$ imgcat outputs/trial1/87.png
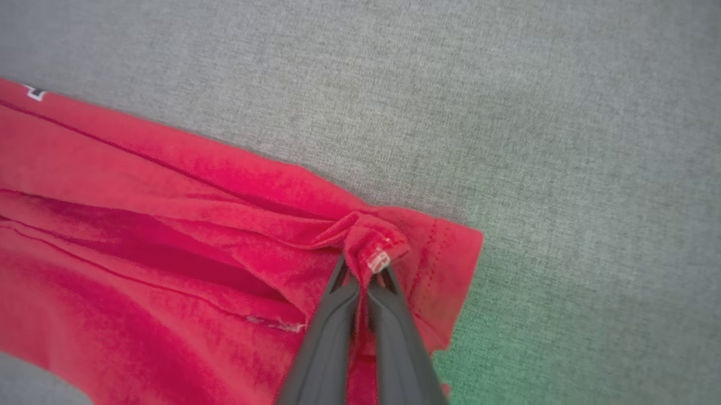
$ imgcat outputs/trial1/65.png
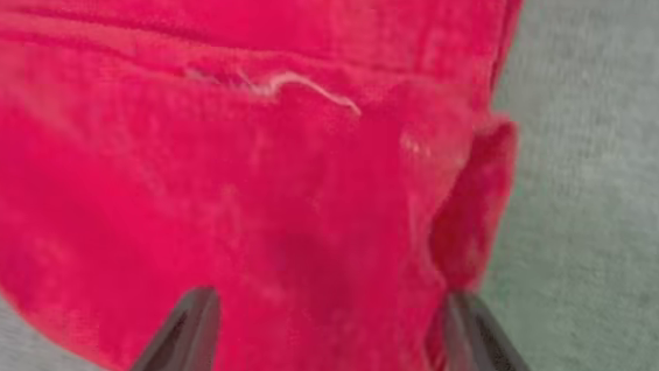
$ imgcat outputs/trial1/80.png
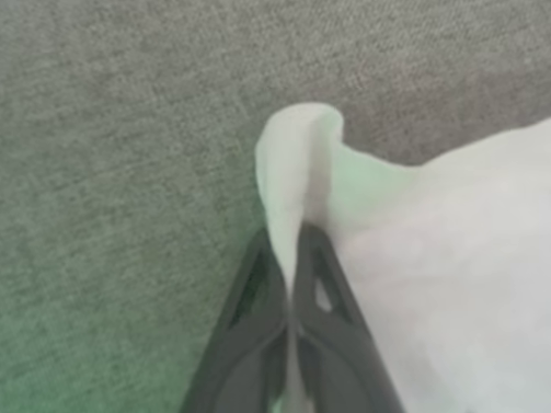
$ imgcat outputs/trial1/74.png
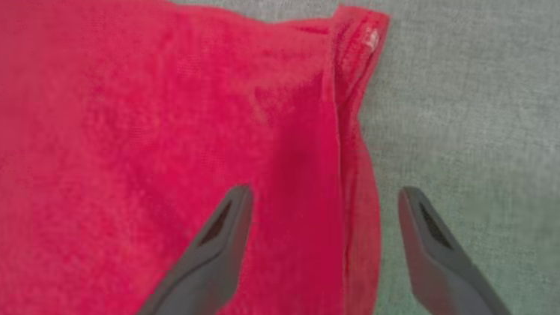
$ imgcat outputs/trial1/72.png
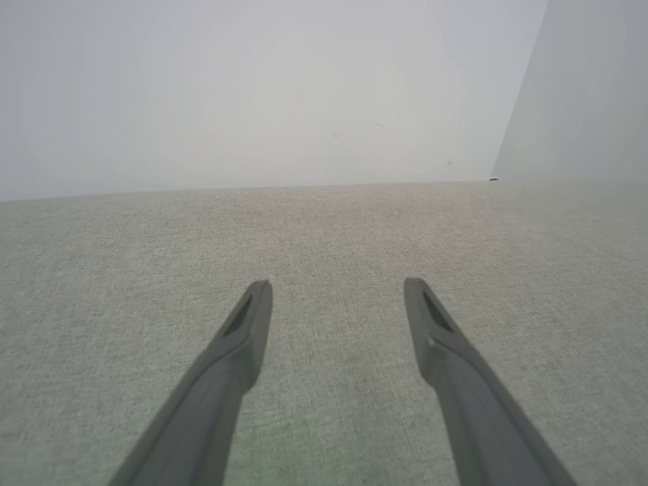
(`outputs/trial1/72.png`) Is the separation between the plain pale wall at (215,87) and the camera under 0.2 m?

no

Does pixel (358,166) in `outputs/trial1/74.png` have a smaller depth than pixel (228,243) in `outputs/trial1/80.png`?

no

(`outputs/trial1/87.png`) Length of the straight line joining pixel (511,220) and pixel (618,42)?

about 0.107 m

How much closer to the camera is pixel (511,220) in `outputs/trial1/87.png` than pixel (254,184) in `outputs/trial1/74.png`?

0.029 m

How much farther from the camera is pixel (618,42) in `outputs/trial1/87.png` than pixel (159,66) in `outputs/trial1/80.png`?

0.025 m

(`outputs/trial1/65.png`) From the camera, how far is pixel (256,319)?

about 0.137 m

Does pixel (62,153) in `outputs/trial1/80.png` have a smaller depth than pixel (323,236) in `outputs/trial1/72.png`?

yes

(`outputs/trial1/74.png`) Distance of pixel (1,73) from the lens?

about 0.174 m

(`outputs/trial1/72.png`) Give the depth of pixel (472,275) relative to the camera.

about 0.220 m

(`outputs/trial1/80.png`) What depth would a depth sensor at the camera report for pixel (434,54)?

about 0.110 m

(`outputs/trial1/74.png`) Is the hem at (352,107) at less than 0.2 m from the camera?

yes

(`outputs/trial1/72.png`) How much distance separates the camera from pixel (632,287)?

about 0.217 m

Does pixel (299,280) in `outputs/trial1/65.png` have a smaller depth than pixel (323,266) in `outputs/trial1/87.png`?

no

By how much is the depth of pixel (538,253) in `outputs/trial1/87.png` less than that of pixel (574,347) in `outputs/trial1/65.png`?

0.024 m

